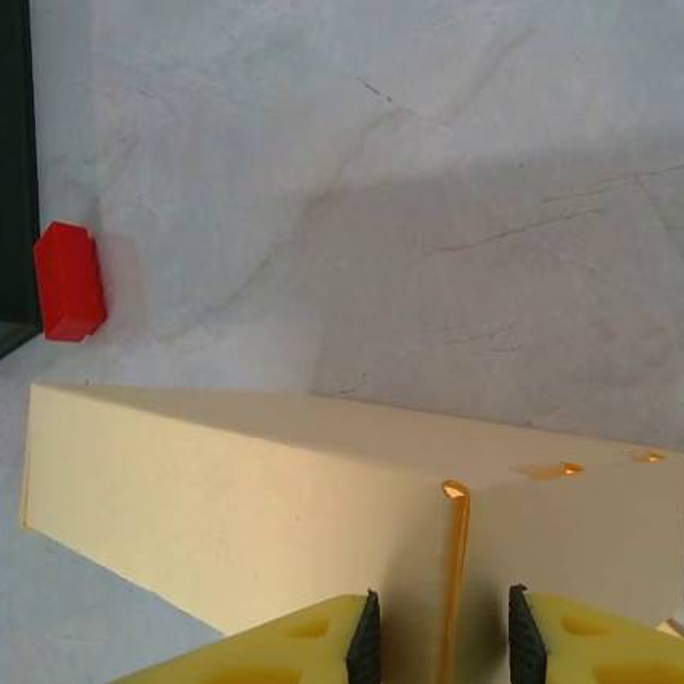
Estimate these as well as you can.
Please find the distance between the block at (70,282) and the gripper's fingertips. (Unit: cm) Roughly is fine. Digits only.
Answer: 36
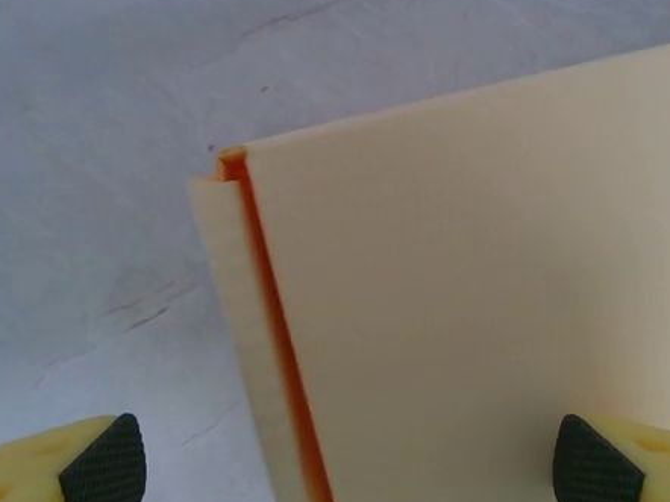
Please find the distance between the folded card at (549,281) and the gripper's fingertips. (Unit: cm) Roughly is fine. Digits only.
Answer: 4
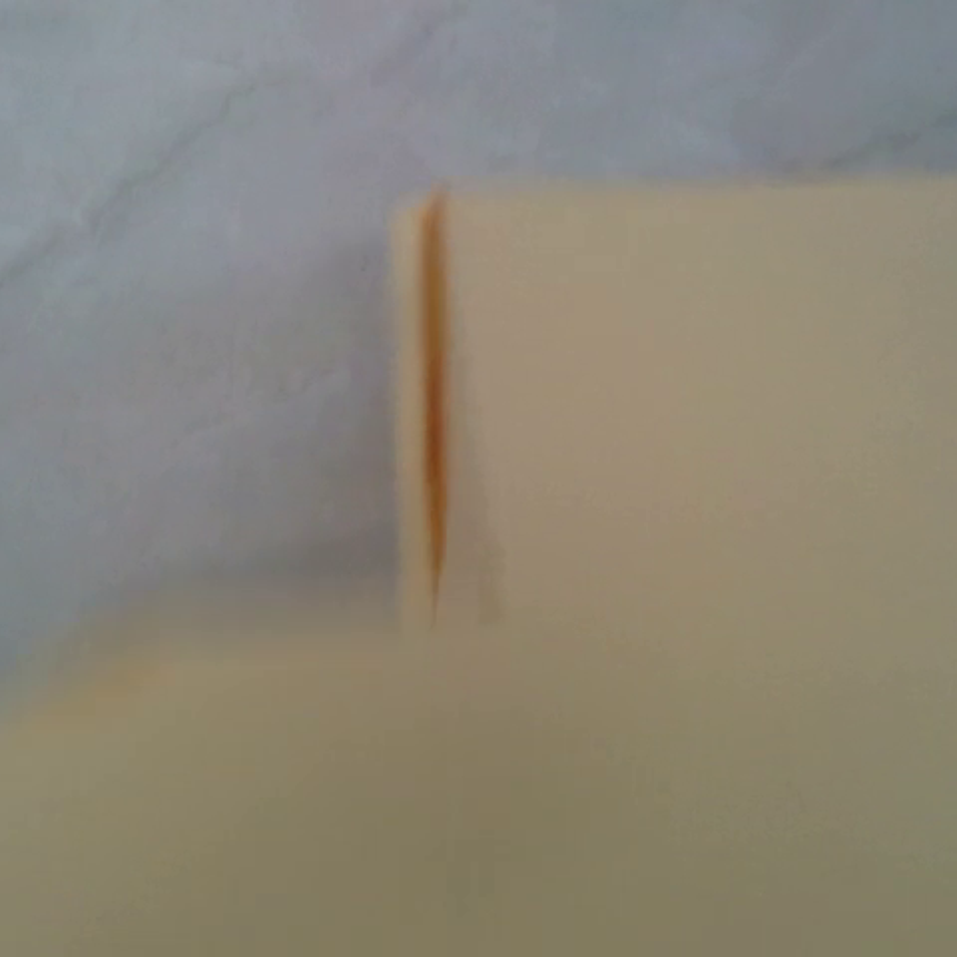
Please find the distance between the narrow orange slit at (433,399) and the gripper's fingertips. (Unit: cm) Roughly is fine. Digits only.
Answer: 9
